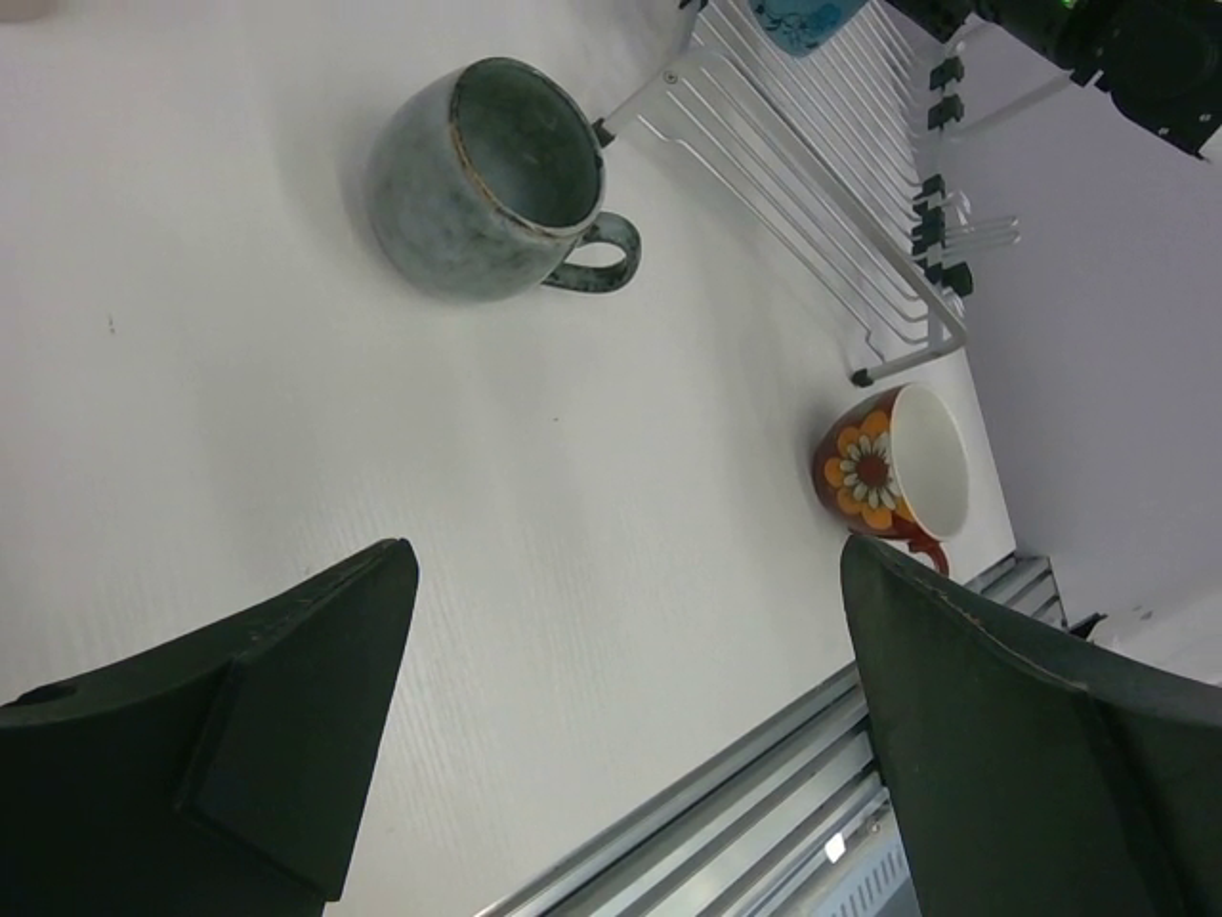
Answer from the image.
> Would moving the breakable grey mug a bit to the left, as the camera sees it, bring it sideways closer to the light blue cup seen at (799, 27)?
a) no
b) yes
a)
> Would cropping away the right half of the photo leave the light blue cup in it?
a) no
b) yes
a)
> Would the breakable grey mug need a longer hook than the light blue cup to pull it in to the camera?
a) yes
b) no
b)
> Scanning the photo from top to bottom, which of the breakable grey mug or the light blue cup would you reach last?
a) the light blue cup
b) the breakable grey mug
b)
